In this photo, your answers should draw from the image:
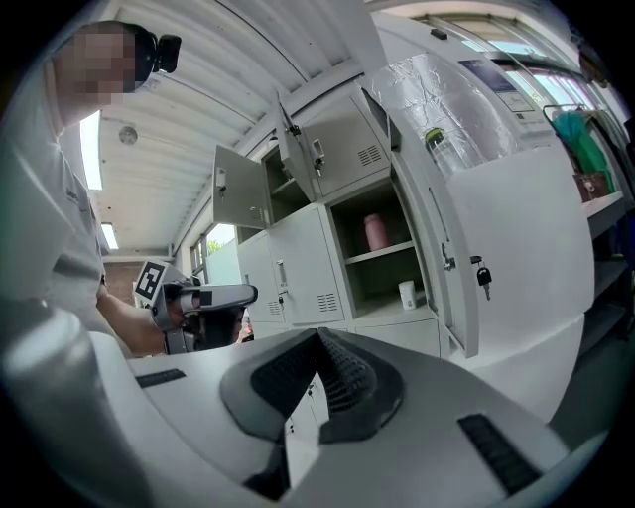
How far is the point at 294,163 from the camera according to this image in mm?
344

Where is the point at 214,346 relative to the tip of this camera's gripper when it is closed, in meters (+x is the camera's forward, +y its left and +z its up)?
(0.079, 0.155, -0.087)

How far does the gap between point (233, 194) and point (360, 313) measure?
28.23 inches

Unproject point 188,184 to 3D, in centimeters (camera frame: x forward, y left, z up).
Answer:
(176.8, 204.2, 114.0)

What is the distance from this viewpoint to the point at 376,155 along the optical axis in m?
0.434

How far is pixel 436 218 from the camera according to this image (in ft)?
0.736

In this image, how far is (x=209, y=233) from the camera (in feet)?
9.200

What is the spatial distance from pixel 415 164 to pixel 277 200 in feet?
2.286

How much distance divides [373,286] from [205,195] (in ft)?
8.724

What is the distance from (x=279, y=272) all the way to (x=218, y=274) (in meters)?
2.559

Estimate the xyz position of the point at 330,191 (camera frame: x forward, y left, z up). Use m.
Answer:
(0.522, -0.044, 0.237)

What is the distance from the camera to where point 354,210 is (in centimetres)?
64.6

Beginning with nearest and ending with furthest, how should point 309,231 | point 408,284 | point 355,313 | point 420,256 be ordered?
1. point 420,256
2. point 408,284
3. point 355,313
4. point 309,231

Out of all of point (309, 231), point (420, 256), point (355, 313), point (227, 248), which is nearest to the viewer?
point (420, 256)

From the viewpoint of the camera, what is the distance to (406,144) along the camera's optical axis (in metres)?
0.221

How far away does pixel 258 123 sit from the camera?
1.291 metres

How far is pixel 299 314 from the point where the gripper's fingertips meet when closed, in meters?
0.522

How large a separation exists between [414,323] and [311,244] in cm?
43.8

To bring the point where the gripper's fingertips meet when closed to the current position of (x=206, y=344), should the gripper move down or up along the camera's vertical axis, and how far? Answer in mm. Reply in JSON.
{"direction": "down", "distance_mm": 82}

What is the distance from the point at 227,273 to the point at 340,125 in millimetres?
2601

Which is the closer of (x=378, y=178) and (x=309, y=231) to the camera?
(x=378, y=178)

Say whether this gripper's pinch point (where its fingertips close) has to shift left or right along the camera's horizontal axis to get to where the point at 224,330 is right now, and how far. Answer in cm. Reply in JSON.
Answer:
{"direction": "left", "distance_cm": 14.0}

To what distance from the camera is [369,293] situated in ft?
2.654

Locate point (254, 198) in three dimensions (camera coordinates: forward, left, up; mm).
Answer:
(680, 316, 286)

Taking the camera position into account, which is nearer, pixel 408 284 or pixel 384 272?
pixel 408 284

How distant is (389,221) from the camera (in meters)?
0.707

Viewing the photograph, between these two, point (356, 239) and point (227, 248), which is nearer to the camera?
point (356, 239)
